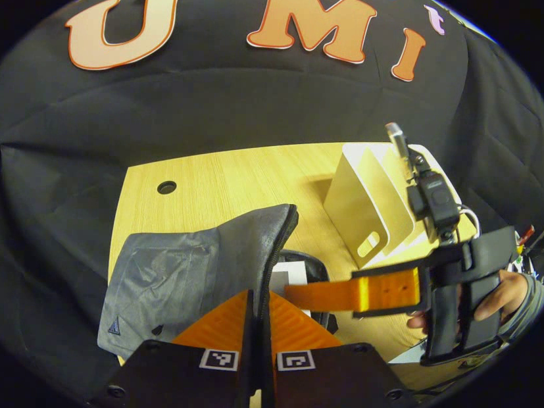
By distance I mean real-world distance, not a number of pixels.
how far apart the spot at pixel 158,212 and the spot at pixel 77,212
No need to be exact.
Around 428 millimetres.

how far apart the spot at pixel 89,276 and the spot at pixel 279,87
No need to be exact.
Around 1010 millimetres.

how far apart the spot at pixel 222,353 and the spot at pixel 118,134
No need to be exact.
Around 674 millimetres.

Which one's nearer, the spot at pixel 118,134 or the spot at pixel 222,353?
The spot at pixel 222,353.

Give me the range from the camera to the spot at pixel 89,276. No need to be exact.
Around 531 millimetres.

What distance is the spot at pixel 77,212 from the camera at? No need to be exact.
Around 527 millimetres.

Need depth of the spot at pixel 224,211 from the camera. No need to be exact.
Around 508 millimetres.

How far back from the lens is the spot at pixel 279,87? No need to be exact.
Around 532 millimetres.

